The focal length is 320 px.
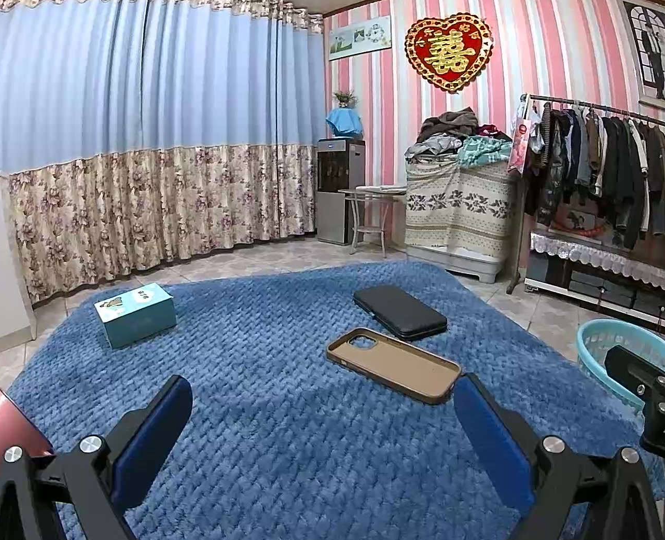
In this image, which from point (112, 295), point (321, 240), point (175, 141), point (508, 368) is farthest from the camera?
point (321, 240)

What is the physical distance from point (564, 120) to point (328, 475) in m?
2.218

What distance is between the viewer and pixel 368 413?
0.273 meters

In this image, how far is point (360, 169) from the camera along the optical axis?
3007 mm

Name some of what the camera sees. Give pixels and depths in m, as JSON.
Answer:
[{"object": "teal carton", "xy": [135, 315], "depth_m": 0.368}, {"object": "black wallet-like case", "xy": [399, 312], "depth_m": 0.446}, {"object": "blue quilted blanket", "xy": [300, 456], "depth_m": 0.222}, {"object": "tan phone case", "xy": [393, 365], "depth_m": 0.344}]

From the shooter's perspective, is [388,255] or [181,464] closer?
[181,464]

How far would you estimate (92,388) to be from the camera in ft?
0.880

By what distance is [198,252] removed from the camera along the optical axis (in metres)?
2.577

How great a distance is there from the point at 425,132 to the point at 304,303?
2083 mm

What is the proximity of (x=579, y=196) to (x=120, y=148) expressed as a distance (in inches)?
122.68

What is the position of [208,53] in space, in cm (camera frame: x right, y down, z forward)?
(-101.8, -185.4, 211.8)

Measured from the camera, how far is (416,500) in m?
0.179

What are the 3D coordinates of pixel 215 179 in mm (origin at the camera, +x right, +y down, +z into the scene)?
(-986, -783, 2532)

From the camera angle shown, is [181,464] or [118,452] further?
[181,464]

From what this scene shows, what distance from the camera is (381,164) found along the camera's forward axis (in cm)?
296.3

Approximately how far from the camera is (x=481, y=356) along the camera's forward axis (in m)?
0.358

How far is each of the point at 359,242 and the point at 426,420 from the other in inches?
111.96

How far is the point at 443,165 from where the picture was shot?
2.073 meters
